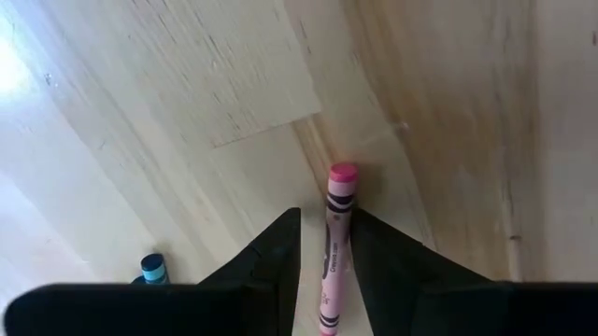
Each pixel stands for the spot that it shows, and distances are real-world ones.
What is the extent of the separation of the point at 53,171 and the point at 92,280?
0.202 ft

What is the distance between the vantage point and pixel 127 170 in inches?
4.35

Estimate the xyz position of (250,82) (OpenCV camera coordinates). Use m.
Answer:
(-0.015, -0.026, 0.088)

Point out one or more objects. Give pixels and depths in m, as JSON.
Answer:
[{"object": "blue crayon", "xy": [151, 269], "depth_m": 0.127}, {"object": "pink crayon", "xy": [336, 244], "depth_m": 0.105}]

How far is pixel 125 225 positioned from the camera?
12.4 centimetres

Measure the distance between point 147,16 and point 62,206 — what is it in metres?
0.091

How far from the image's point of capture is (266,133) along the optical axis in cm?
9.5

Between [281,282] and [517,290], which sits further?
[281,282]

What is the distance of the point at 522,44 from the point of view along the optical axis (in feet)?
0.240

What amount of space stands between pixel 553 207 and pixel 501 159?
0.025 m

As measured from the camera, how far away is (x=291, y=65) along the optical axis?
0.276ft

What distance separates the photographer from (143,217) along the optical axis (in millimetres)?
121

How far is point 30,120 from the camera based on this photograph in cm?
10.7

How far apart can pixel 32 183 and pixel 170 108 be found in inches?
2.99

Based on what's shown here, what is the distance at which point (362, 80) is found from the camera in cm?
8.3

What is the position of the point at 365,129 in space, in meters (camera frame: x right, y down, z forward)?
(0.019, -0.012, 0.089)

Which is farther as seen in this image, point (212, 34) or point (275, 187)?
point (275, 187)

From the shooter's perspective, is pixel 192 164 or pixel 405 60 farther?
pixel 192 164
